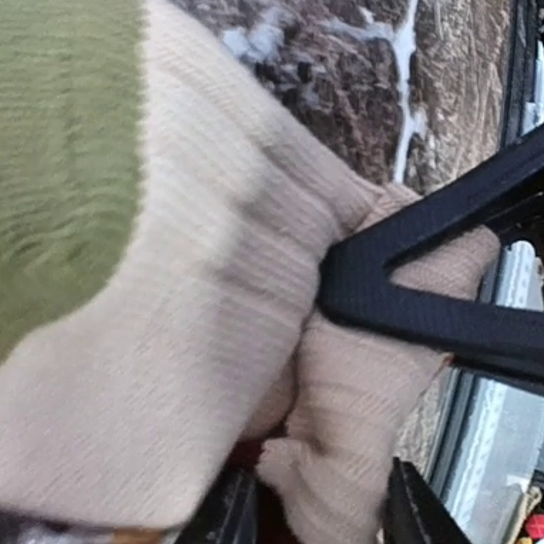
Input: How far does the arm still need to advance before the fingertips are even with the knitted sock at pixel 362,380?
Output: Around 0.007 m
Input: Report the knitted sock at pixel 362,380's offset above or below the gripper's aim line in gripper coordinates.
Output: 0.024 m up
